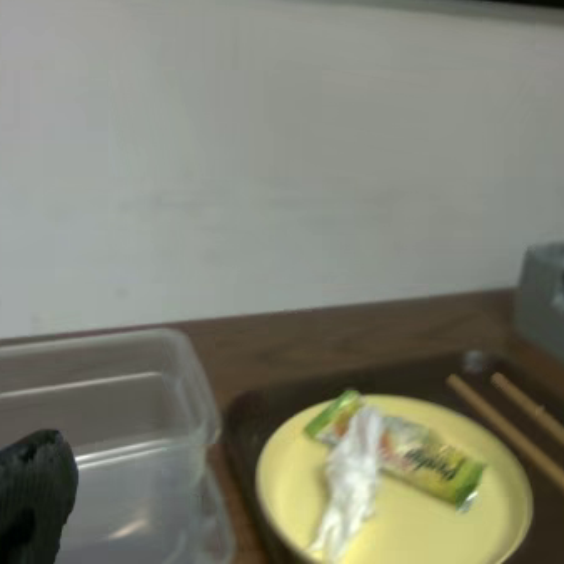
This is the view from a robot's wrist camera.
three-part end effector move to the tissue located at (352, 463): 0.7 inches to the right, 8.3 inches down, 7.9 inches forward
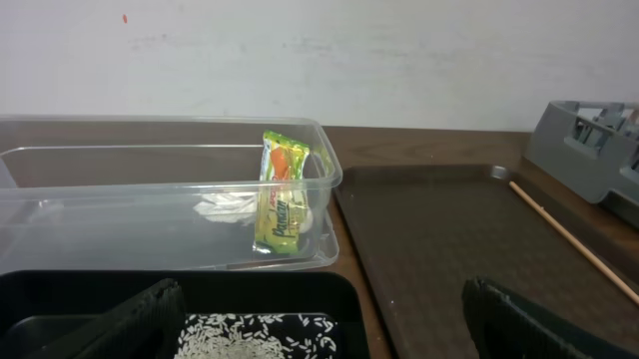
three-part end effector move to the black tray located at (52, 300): 8.0 inches to the left, 4.6 inches down, 4.2 inches forward
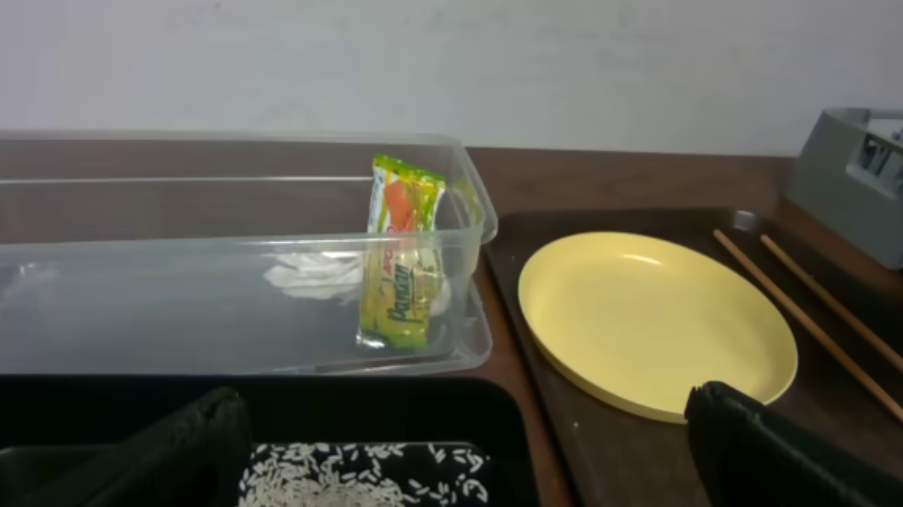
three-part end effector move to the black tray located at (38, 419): 8.0 inches to the left, 4.5 inches down, 4.1 inches forward
